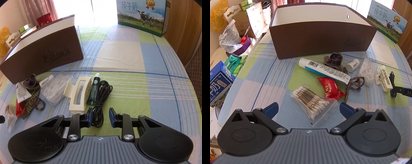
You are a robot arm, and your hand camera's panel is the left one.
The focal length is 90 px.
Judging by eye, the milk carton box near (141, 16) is 33.9 cm from the camera.
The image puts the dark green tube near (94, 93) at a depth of 20.6 cm.
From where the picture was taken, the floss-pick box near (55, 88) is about 20.8 cm away.
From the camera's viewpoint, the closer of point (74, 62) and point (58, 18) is point (74, 62).
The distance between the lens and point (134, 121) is 8.5 cm.
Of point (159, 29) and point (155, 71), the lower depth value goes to point (155, 71).
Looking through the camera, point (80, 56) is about 28.8 cm away.
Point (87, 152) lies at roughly 4.4 cm from the camera.
